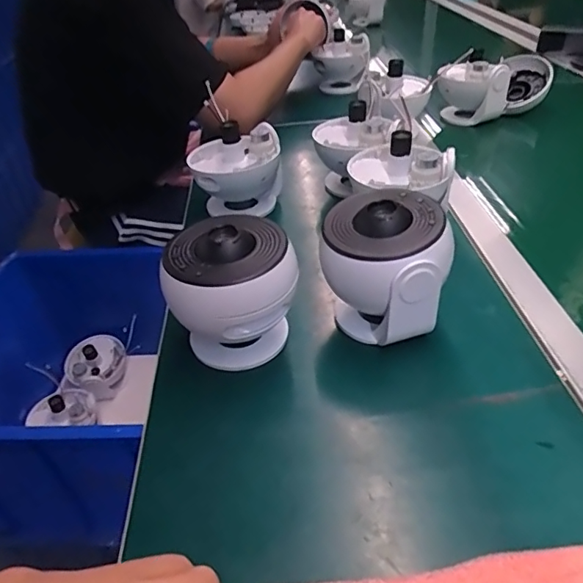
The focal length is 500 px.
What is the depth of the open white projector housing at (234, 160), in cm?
66.7
